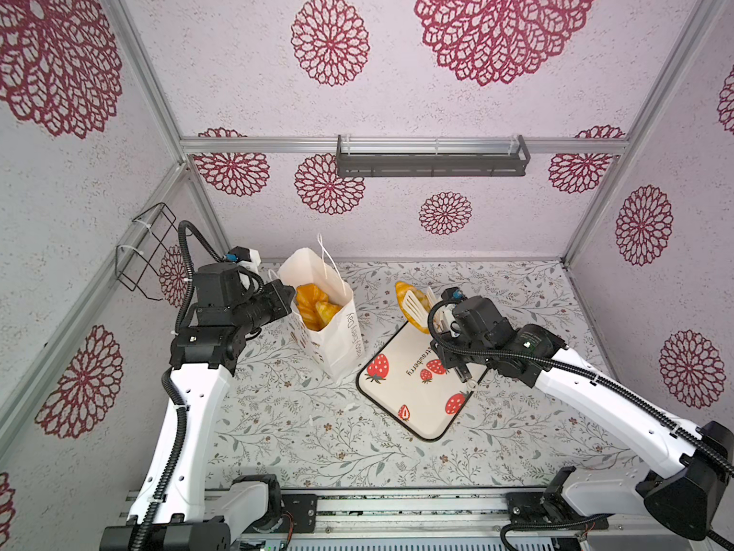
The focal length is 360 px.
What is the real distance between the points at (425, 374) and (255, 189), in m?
0.733
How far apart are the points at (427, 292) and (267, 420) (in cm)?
51.1
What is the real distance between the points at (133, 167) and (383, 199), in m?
0.636
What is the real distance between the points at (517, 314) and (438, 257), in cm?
34.1
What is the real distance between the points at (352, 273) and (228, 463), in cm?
65.2
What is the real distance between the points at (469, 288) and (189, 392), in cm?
90.1
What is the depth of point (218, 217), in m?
1.140
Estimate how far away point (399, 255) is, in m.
1.277
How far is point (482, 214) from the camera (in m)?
1.151
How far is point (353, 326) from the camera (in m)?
0.847
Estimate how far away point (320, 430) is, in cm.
87.8
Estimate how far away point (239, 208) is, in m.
1.117
